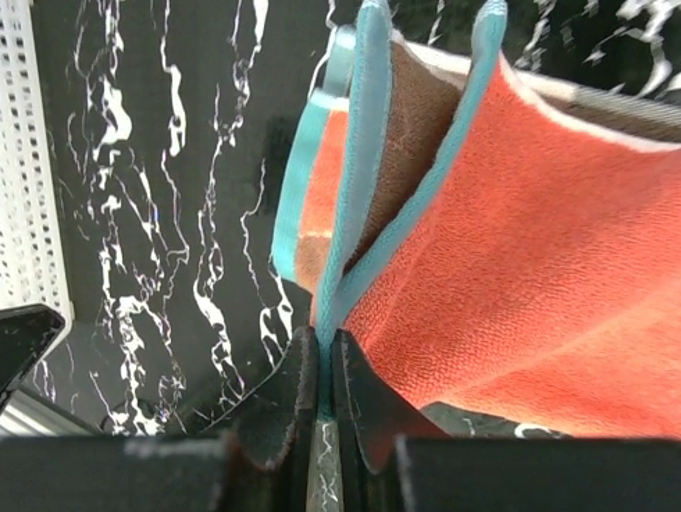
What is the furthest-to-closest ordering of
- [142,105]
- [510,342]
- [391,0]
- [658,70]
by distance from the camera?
[142,105] → [391,0] → [658,70] → [510,342]

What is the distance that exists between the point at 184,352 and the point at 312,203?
0.609 feet

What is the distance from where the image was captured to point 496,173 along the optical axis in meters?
0.201

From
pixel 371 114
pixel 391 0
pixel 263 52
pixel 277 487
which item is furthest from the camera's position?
pixel 263 52

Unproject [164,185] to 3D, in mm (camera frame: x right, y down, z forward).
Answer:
(-113, -45, 349)

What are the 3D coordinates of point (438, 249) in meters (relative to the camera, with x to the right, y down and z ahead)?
(0.034, -0.002, 0.188)

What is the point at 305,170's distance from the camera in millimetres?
268

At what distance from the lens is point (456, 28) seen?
0.777 ft

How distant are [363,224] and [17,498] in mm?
128

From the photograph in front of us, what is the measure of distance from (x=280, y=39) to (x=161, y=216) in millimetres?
145

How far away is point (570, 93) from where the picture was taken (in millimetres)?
222

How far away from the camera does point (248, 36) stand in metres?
0.286

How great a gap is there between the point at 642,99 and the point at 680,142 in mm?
22

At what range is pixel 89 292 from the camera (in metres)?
0.425

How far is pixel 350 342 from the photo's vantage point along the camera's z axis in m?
0.131

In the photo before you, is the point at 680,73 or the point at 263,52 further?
the point at 263,52

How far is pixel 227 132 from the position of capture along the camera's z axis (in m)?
0.312

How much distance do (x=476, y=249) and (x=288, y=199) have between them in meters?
0.115

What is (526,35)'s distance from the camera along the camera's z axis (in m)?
0.225

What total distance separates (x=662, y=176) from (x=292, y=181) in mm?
159

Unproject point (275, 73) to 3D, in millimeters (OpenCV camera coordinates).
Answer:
(-34, -95, 285)

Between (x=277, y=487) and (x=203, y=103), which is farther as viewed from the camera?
(x=203, y=103)

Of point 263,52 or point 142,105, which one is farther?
point 142,105
